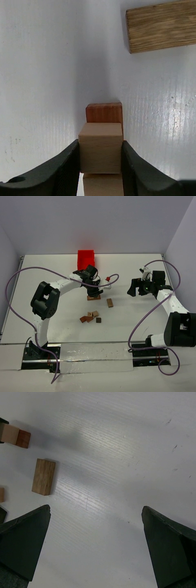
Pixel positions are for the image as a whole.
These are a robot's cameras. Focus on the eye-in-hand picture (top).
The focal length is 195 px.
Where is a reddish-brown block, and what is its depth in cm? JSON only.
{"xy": [105, 112], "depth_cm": 15.6}
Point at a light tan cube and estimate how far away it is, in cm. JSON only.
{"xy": [100, 144], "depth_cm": 13.0}
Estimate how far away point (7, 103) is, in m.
0.173
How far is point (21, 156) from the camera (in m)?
0.188
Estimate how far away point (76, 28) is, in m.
0.152
